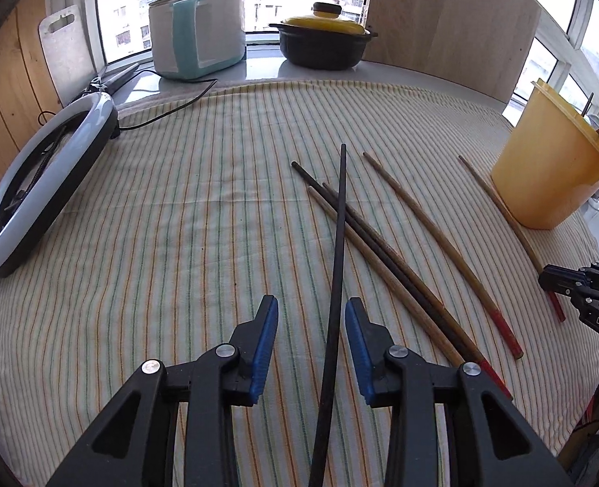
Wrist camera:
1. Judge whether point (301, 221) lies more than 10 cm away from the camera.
yes
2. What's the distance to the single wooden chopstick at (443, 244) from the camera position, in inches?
6.5 in
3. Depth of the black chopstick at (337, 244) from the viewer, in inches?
6.2 in
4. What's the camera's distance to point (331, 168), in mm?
199 mm
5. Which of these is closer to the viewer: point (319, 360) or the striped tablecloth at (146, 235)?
point (319, 360)
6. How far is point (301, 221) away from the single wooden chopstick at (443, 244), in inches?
4.2 in
